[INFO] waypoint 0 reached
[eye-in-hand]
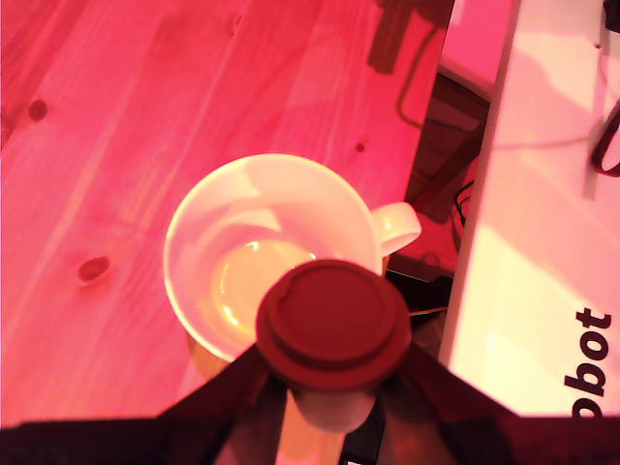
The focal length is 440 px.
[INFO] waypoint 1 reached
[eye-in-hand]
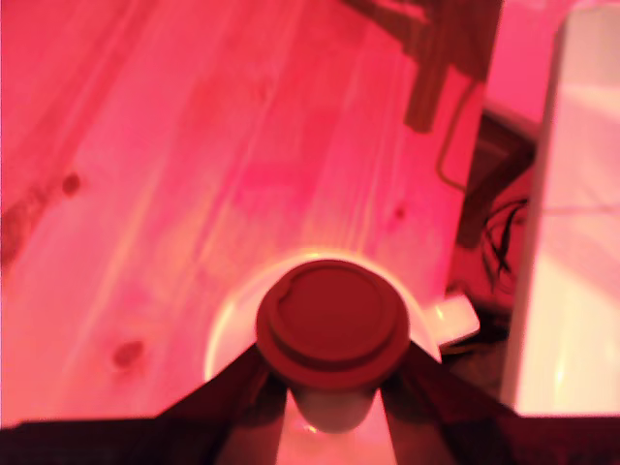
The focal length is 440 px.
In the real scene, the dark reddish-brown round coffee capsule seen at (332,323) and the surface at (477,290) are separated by 44.4 inches, point to point.
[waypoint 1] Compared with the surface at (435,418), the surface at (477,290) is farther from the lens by 41.4 inches.
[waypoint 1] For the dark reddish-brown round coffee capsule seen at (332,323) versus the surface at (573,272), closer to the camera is the dark reddish-brown round coffee capsule seen at (332,323).
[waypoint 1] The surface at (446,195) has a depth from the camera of 10.7 inches.
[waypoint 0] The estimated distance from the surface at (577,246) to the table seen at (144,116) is 10.7 inches.
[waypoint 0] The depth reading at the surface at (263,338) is 3.5 inches.
